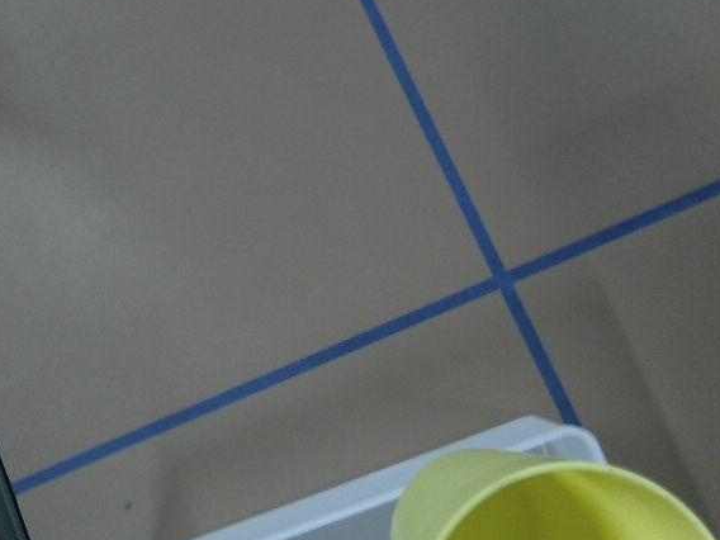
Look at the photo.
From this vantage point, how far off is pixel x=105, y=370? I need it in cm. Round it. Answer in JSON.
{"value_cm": 44}

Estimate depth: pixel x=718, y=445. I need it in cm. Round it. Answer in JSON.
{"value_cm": 39}

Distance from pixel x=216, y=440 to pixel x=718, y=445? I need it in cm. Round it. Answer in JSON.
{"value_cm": 35}

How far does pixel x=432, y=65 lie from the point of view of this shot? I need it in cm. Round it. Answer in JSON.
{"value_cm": 44}

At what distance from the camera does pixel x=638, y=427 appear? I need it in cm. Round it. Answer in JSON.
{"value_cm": 40}

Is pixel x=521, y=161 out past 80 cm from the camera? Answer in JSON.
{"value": false}

